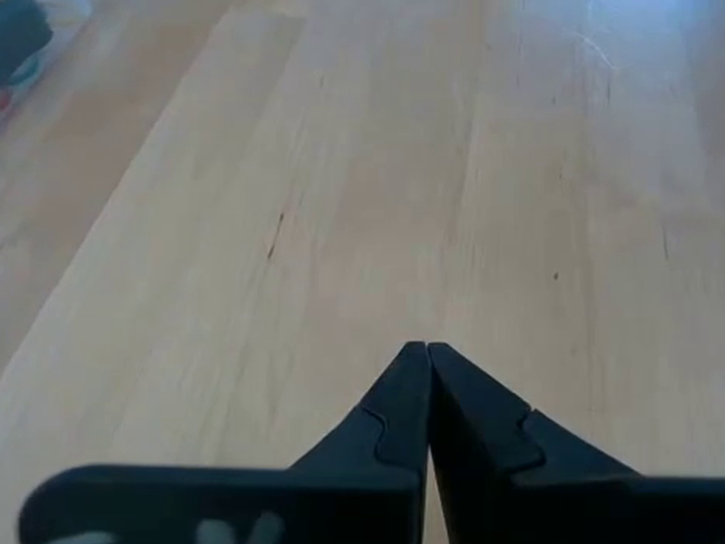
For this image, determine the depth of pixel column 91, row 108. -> ~23.2cm
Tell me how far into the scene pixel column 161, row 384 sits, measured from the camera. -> ~15.6cm
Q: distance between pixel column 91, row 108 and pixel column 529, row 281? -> ~20.7cm
